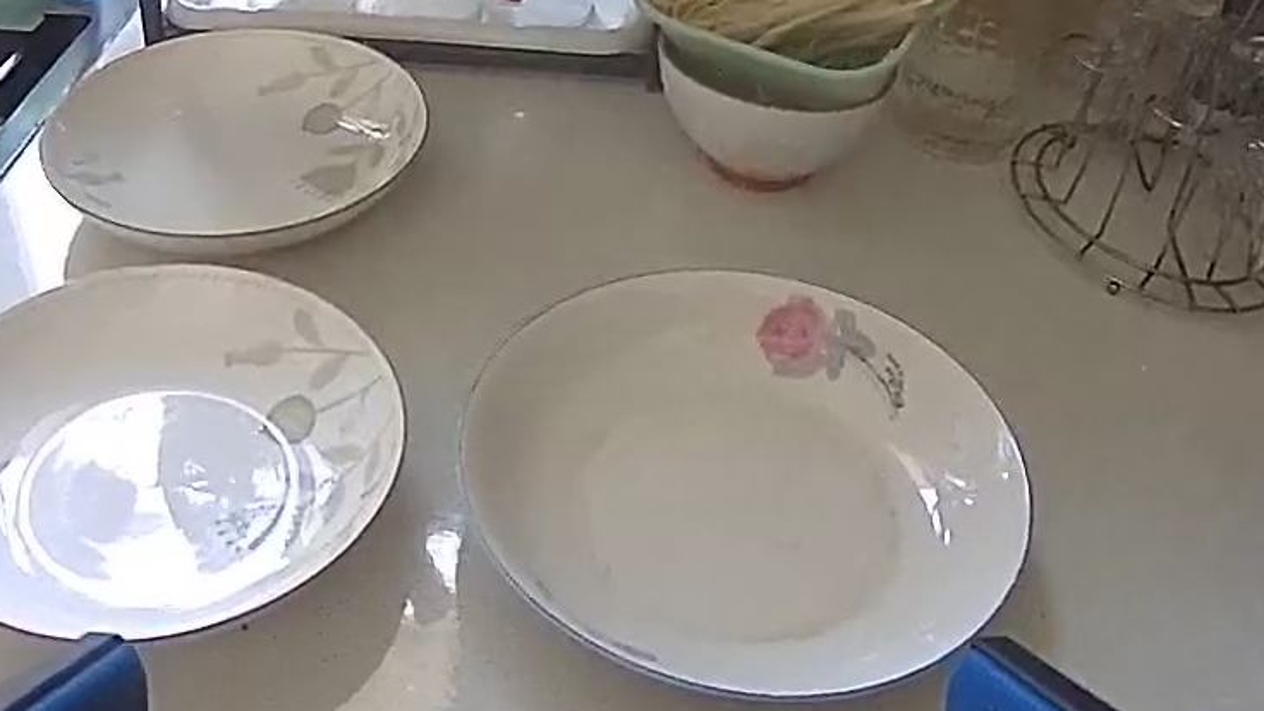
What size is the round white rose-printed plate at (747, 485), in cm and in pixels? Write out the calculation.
Actual span ~ 20.0 cm
Edge pixels: (464, 421), (1027, 549)
Span in the image = sqrt((1027 - 464)**2 + (549 - 421)**2) = 577 px
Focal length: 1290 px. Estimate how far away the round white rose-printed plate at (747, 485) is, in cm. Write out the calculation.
Depth = focal length * actual span / span in the image = 1290 * 20.0 / 577 = 44.7 cm
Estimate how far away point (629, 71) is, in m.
0.69
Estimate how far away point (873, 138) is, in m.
0.67
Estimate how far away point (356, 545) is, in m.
0.44
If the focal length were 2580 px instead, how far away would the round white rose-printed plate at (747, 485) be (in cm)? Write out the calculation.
Depth = focal length * actual span / span in the image = 2580 * 20.0 / 577 = 89.4 cm
